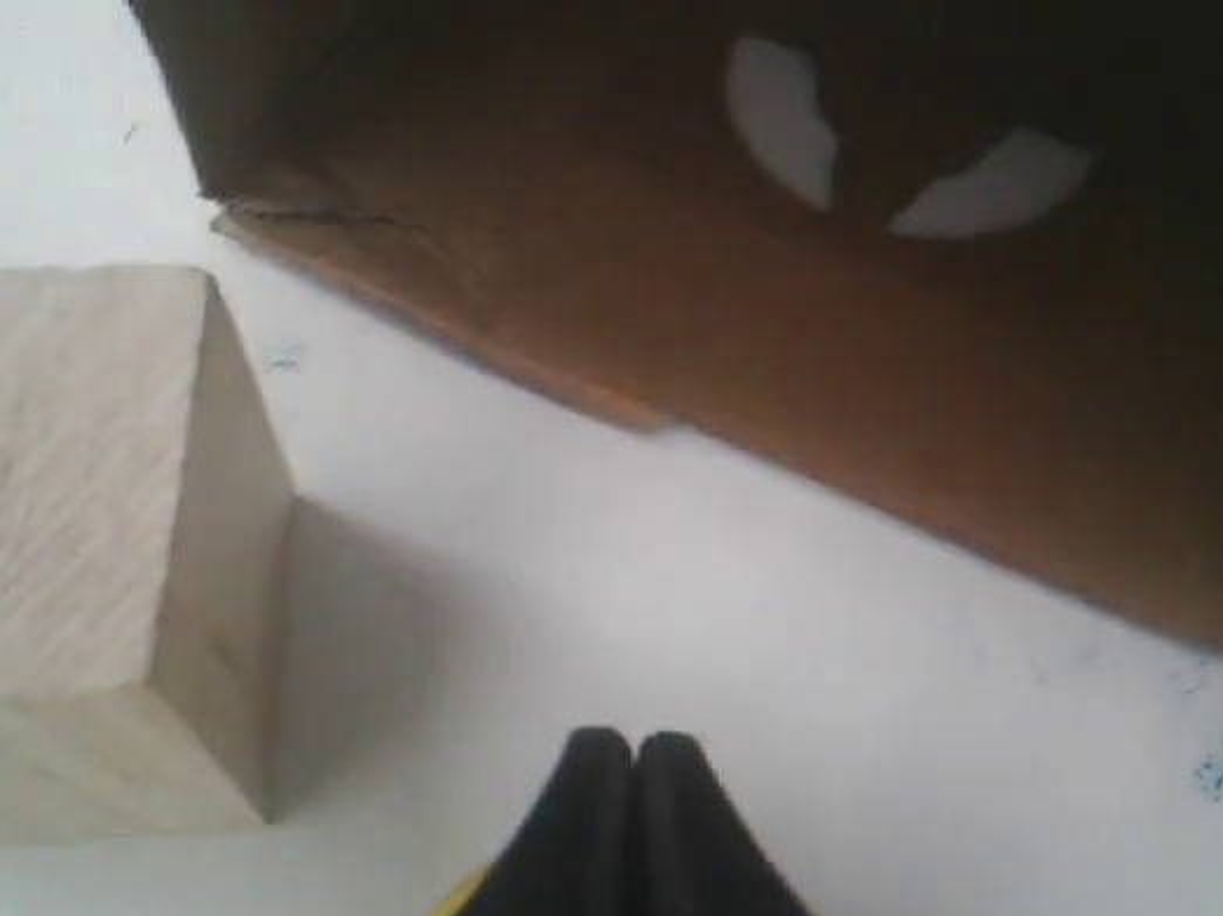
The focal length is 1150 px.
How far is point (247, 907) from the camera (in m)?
0.175
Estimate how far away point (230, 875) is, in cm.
17.7
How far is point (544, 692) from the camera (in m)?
0.195
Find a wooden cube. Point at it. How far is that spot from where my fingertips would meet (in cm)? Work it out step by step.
Where the fingertips would meet: at (628, 821), depth ≈ 12.0 cm
Wooden cube: at (50, 539), depth ≈ 13.7 cm
Forward = object depth - fingertip depth = 13.7 - 12.0 = 1.7 cm
Right of the fingertips ≈ -6.8 cm
Down from the fingertips ≈ -2.9 cm
Total distance = √(forward² + right² + down²) = √(1.7² + (-6.8)² + (-2.9)²) = 7.6 cm
